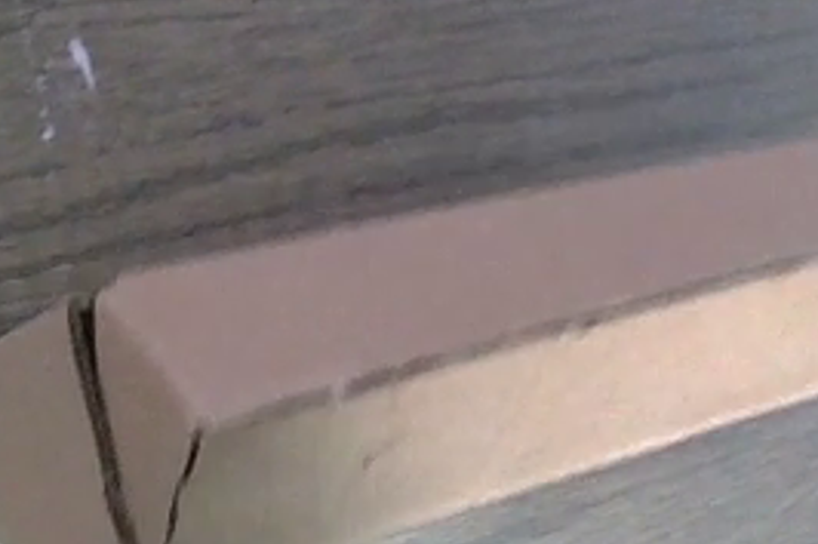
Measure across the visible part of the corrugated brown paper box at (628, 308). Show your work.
Actual span ≈ 3.2 cm
Opposite edges: (595, 184), (665, 445)
Span in pixels = √((665 - 595)² + (445 - 184)²) = 270 px
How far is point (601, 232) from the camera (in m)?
0.138
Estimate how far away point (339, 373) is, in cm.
10.8
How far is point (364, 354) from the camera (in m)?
0.111
